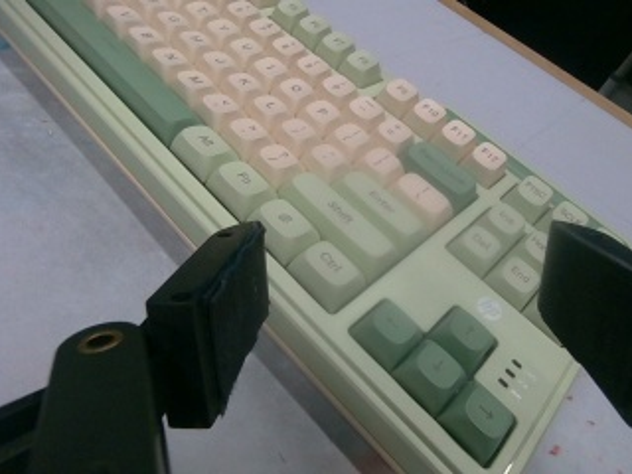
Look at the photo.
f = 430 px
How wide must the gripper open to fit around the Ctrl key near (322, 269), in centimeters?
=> Looks like 2.2 cm.
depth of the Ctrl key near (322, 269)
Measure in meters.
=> That's 0.144 m.
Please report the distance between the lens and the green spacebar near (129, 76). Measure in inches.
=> 7.0 in from the camera.
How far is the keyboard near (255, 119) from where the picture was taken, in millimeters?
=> The keyboard near (255, 119) sits about 187 mm away.
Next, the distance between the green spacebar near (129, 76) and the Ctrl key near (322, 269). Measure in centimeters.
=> Estimated: 11.9 cm.
